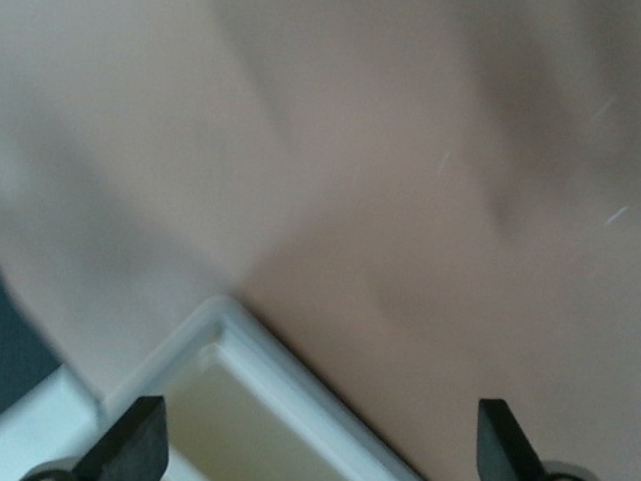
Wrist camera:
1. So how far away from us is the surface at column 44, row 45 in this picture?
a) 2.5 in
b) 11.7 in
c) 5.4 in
b) 11.7 in
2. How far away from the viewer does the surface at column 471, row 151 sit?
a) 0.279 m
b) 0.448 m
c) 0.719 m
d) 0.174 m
d) 0.174 m
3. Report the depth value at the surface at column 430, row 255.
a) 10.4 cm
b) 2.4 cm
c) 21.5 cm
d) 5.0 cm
c) 21.5 cm
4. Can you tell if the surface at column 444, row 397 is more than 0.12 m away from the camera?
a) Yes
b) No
a) Yes
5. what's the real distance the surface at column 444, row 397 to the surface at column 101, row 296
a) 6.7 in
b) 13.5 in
b) 13.5 in
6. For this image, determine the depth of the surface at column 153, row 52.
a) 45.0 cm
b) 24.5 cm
b) 24.5 cm
